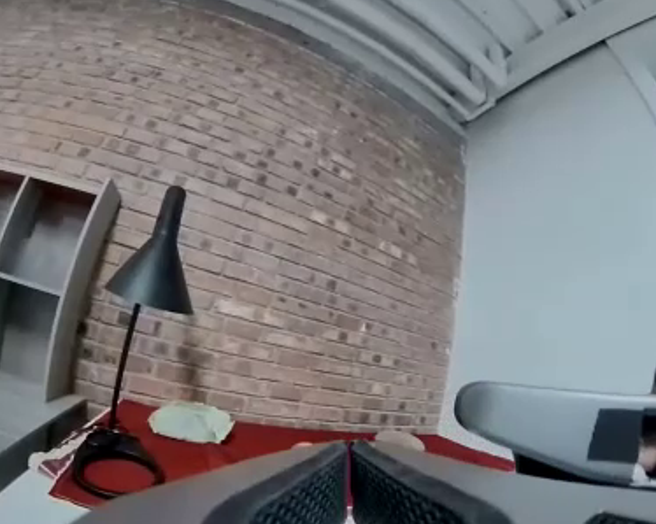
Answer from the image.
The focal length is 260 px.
- whats closer to the camera the surface at 149,151 or the surface at 472,300
Tell me briefly.
- The surface at 149,151, it seems.
- distance from camera to the surface at 167,370 (millimeters)? Answer in a sentence.
- The depth is 677 mm.
- I need to know: is the surface at 385,426 nearer the camera than the surface at 397,263 is?
- yes
- What's the z-distance of the surface at 299,319 from the camera (millimeters)? Tell me briefly.
- About 887 mm from the camera.
